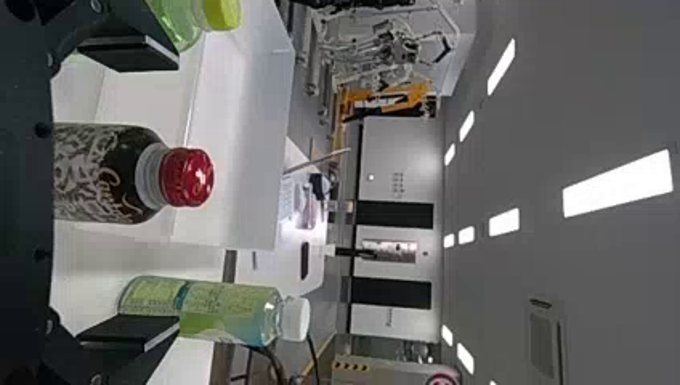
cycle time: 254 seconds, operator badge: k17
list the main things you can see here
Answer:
three drink bottles, white panels, a table, ceiling lights, black gripper parts
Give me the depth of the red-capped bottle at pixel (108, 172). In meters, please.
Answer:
0.21
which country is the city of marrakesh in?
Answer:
morocco
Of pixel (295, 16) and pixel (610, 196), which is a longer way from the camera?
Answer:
pixel (295, 16)
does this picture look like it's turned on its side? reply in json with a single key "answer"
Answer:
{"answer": "yes"}
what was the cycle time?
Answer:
the cycle time was 254 seconds.
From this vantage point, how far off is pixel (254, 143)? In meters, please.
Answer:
0.57
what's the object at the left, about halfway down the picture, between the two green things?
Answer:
it's a dark bottle with a red cap and pale patterned print.
